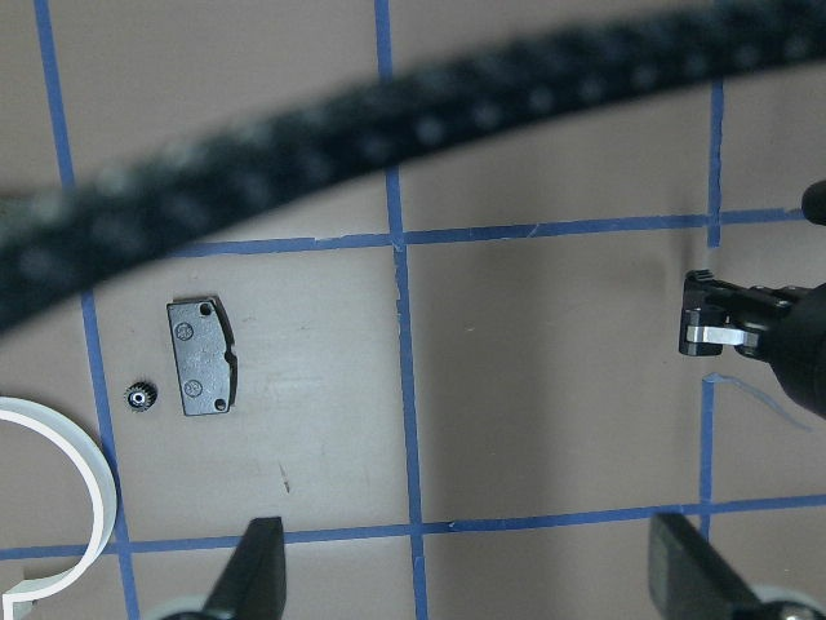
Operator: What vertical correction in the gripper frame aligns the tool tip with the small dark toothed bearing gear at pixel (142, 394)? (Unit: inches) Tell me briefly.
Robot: Move 1.6in down.
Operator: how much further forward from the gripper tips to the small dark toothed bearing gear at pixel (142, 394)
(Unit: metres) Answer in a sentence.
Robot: In the pointing direction, the distance still to close between the jaws and the small dark toothed bearing gear at pixel (142, 394) is 0.297m.
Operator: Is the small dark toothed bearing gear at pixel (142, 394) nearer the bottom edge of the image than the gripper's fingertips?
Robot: No.
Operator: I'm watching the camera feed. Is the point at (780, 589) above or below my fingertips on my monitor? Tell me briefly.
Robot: The point at (780, 589) appears below the fingertips in the image.
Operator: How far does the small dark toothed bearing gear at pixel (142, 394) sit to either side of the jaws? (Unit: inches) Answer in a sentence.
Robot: The lateral shift required before the jaws line up with the small dark toothed bearing gear at pixel (142, 394) is 8.9in left.
